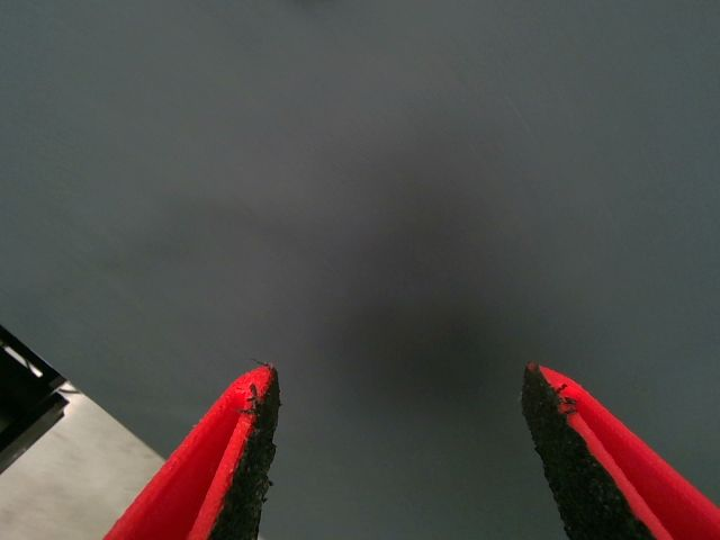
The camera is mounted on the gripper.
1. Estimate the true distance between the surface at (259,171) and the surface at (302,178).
1.9 cm
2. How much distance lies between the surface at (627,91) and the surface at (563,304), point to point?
9.4 cm
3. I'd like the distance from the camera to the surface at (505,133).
17.9 cm
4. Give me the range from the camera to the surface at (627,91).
17.1 cm
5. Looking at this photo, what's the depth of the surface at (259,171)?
19.2 cm
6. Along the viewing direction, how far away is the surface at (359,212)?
19.5 cm
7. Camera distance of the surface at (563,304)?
20.5 cm
